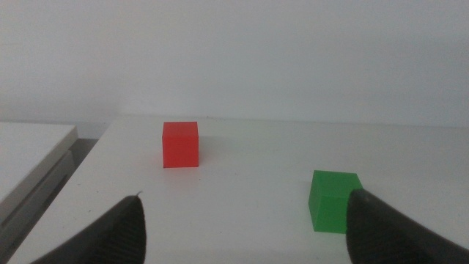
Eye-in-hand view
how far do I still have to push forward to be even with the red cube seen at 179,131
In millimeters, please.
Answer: 353 millimeters more.
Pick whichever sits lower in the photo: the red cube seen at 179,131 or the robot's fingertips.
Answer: In the photo, the robot's fingertips appear lower than the red cube seen at 179,131.
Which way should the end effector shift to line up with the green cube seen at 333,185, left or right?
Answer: Right.
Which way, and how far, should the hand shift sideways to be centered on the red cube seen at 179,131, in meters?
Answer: Roughly 0.083 meters to the left for the red cube seen at 179,131.
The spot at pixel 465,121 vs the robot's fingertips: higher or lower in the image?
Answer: In the image, the spot at pixel 465,121 appears higher than the robot's fingertips.
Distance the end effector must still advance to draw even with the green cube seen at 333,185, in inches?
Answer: 9.2 inches.
